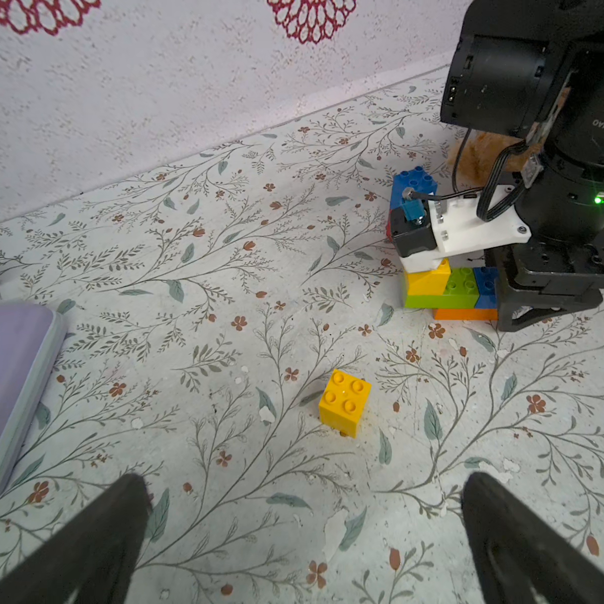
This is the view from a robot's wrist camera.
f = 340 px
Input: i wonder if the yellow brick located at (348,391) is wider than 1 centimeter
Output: yep
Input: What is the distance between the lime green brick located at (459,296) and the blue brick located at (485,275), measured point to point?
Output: Estimated: 30 millimeters.
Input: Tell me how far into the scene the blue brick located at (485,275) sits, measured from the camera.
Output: I'd say 299 millimeters.
